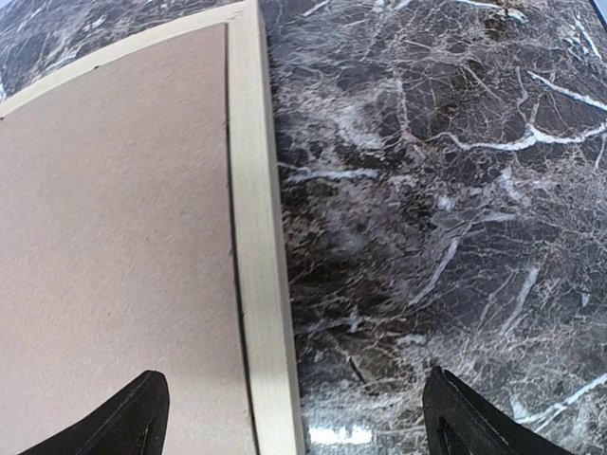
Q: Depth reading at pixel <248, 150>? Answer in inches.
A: 5.7
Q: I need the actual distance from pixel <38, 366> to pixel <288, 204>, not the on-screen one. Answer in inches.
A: 7.5
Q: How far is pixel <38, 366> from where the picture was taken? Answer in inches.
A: 5.9
